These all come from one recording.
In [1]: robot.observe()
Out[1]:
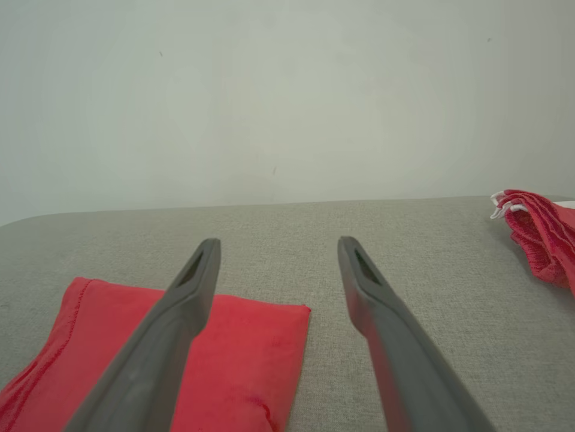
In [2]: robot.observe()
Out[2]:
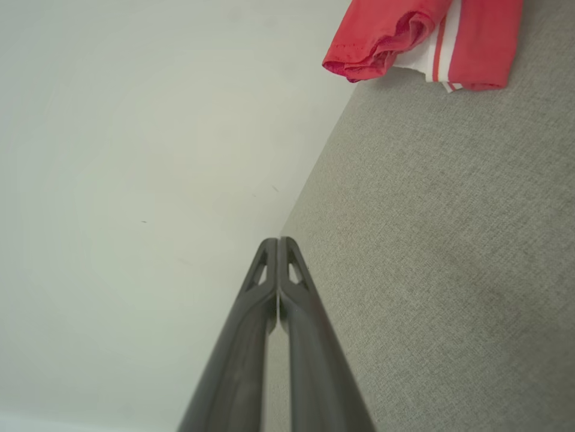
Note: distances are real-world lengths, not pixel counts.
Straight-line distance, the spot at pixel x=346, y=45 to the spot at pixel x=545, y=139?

About 22.6cm.

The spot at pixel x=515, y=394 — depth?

The spot at pixel x=515, y=394 sits about 12.5cm away.

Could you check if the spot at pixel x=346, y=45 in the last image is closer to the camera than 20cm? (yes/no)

No

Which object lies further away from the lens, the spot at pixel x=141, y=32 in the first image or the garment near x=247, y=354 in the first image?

The spot at pixel x=141, y=32 in the first image is deeper.

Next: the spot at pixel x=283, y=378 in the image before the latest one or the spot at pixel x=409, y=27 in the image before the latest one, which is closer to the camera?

The spot at pixel x=283, y=378 in the image before the latest one sits closer.

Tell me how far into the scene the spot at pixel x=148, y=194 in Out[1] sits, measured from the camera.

It's roughly 71.9cm from the lens.

